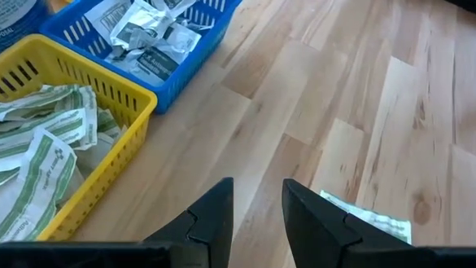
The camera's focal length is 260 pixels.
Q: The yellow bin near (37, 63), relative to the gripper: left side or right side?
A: Left, judging by the image.
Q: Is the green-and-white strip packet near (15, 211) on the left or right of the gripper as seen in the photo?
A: Left, no doubt.
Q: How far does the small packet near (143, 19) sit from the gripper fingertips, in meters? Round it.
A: 0.21 m from the fingertips.
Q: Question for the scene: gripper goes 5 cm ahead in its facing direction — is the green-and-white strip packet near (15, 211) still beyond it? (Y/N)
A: N
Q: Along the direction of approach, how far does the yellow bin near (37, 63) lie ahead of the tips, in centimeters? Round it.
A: Still 12 cm.
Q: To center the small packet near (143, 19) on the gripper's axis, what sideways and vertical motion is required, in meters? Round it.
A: To center the small packet near (143, 19) on the tool axis, the gripper moves 0.10 m left and 0.09 m up.
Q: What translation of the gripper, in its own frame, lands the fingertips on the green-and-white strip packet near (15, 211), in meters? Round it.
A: Move 0.14 m left, 0.03 m down and 0.04 m forward.
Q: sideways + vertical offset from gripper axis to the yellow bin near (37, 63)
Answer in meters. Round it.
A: The alignment correction needed for the yellow bin near (37, 63) in the gripper frame is 0.17 m left and 0.05 m up.
